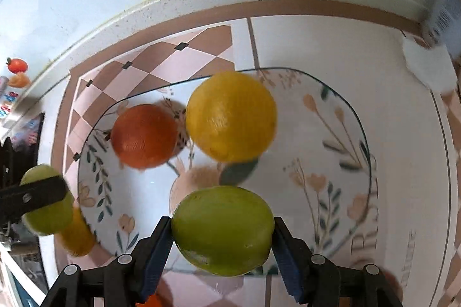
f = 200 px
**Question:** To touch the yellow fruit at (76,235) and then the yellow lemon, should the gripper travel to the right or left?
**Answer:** right

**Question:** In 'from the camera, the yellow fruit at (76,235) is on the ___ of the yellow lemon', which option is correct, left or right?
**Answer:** left

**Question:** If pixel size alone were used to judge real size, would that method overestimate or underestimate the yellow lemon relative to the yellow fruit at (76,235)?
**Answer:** overestimate

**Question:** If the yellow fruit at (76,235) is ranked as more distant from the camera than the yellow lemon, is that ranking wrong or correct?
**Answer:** correct

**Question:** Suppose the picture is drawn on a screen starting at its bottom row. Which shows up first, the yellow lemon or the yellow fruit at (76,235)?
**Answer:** the yellow fruit

